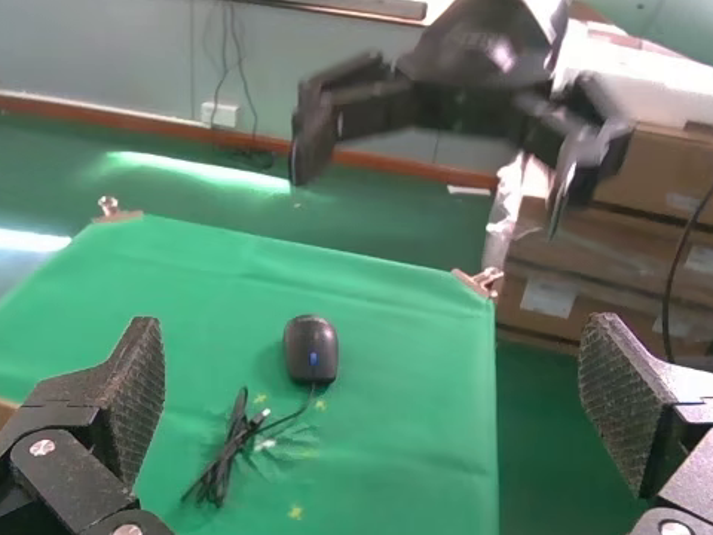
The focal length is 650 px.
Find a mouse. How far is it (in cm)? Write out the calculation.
Pixel: (312, 347)
Endpoints: (310, 315), (310, 387)
Size in pixels = 387 - 315 = 72 px
Actual size ≈ 6.1 cm
Depth = focal length · actual size / size in pixels = 650 · 6.1 / 72 = 55.1 cm
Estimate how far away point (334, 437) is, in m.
0.513
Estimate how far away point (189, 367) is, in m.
0.559
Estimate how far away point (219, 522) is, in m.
0.451
